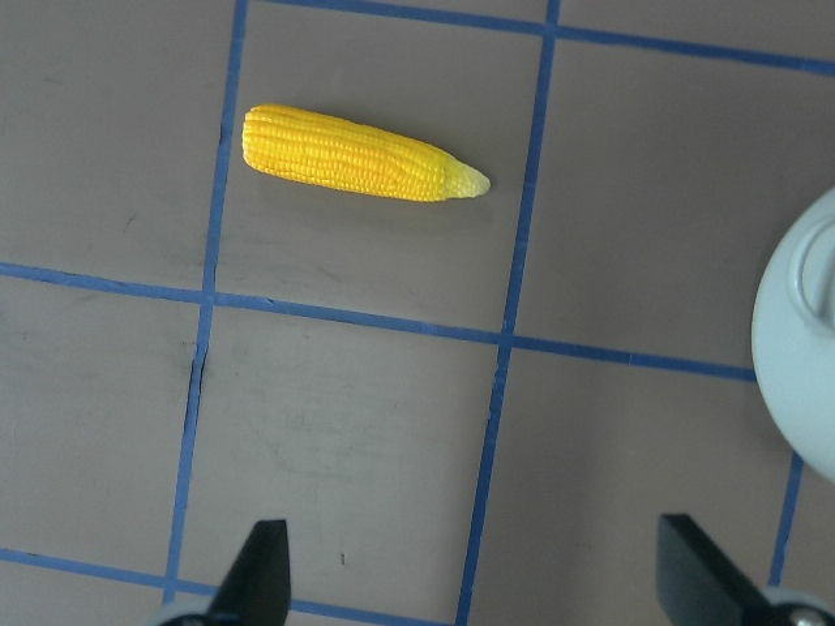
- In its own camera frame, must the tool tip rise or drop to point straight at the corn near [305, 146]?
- up
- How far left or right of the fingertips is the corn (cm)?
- left 9.5 cm
